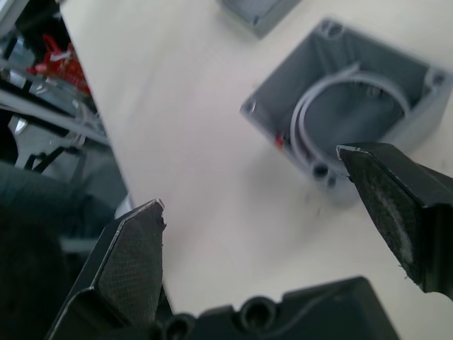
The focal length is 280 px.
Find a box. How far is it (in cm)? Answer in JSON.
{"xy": [353, 106], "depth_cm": 16.1}
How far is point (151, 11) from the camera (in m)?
0.315
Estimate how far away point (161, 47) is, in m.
0.282
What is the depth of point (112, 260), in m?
0.069
